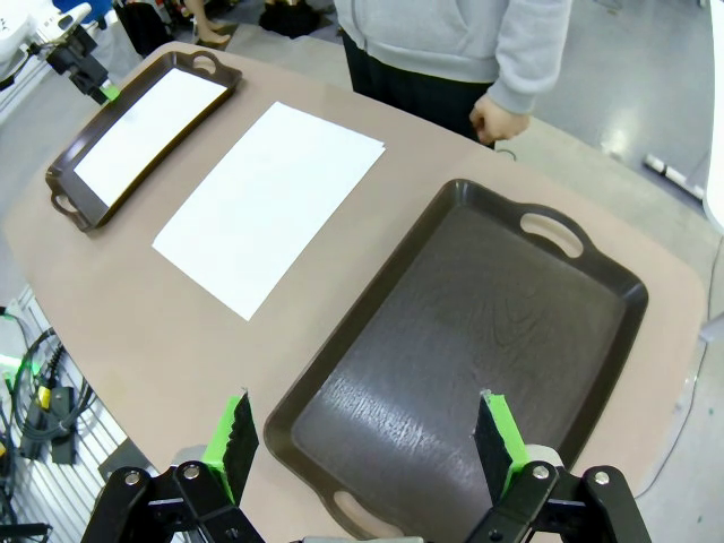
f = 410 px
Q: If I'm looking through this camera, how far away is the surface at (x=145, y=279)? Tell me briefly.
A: The depth at the surface at (x=145, y=279) is 0.521 m.
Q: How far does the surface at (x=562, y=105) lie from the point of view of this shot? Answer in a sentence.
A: The estimated depth of the surface at (x=562, y=105) from the camera is 1.683 m.
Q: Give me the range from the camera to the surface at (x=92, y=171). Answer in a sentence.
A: The surface at (x=92, y=171) lies at roughly 0.625 m from the camera.
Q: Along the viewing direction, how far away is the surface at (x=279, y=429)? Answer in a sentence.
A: The image puts the surface at (x=279, y=429) at a depth of 0.409 m.
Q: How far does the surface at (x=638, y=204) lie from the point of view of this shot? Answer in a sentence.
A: Judging by eye, the surface at (x=638, y=204) is 1.439 m from the camera.
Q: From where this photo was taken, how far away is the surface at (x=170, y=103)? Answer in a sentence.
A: In this image, the depth of the surface at (x=170, y=103) is roughly 0.662 m.
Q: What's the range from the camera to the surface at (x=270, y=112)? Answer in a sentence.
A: From where the picture was taken, the surface at (x=270, y=112) is about 0.614 m away.
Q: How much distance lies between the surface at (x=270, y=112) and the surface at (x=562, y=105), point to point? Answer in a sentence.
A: The surface at (x=562, y=105) lies at a distance from the surface at (x=270, y=112) of about 1.643 m.
